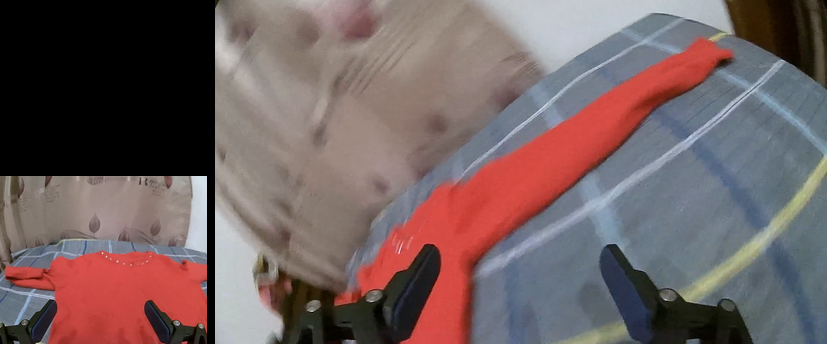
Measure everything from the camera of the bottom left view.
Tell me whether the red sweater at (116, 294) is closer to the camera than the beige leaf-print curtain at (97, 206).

yes

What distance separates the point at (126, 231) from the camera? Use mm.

460mm

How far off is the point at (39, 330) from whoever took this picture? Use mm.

55mm

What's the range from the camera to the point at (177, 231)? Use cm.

43.2cm

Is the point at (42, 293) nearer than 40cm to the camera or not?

yes

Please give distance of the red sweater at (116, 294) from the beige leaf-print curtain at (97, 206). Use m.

0.376m

